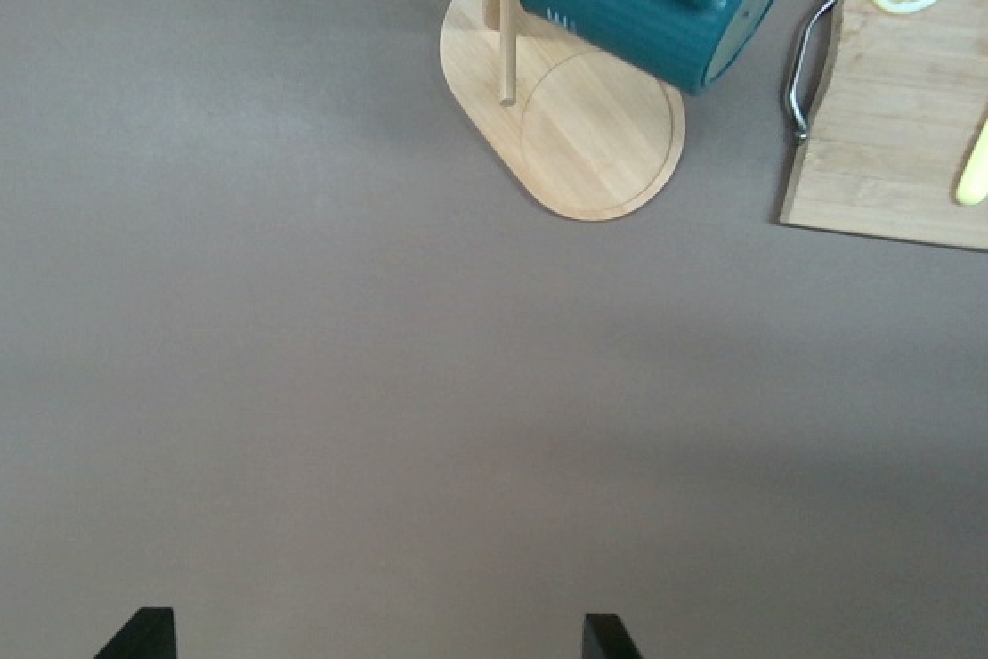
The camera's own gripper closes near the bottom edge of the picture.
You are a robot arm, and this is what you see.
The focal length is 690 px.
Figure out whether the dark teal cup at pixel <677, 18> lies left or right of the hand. right
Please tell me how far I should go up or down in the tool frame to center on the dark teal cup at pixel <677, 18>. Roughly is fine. 0.21 meters up
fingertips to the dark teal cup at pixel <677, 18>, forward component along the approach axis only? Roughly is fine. 0.15 meters
